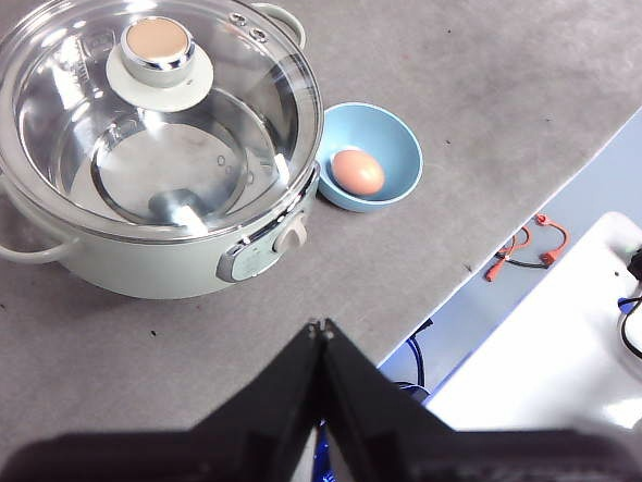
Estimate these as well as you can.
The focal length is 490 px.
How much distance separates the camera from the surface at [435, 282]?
About 50.2cm.
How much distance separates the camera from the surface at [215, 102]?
About 47.1cm.
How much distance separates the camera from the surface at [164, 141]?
About 46.9cm.
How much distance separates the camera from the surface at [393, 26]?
About 64.4cm.
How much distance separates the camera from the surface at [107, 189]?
About 44.0cm.
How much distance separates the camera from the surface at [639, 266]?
About 54.7cm.
